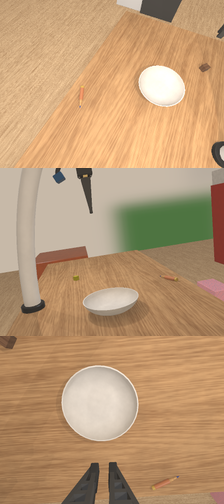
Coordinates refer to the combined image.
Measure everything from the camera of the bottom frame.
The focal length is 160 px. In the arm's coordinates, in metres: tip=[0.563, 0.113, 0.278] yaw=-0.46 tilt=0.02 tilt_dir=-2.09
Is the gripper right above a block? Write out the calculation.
Block: pixel (5, 338)
Going straight down, the gripper lands at: (109, 394)
Gap right in the picture ≈ -0.225 m
Gap up in the picture ≈ 0.134 m
Picture right, in the arm's axes = (cos(yaw), sin(yaw)) = (cos(-0.46), sin(-0.46)) = (0.896, -0.444)
Picture up, in the arm's axes = (-sin(yaw), cos(yaw)) = (0.444, 0.896)
Move = gap right × picture right + gap up × picture up = -0.225 × (0.896, -0.444) + 0.134 × (0.444, 0.896) = (-0.142, 0.220) m
Target = tip + move = (0.563, 0.113) + (-0.142, 0.220) = (0.421, 0.333) m
Length of the move = √((-0.142)² + 0.220²) = 0.262 m
Lined up (within 0.02 m)? 0.262 ≥ 0.02, so no
